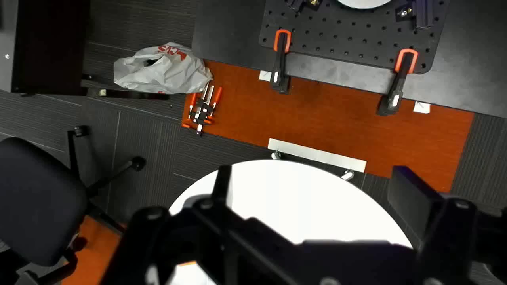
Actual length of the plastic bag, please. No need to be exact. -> The physical length of the plastic bag comes to roughly 38 cm.
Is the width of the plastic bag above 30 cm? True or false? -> False
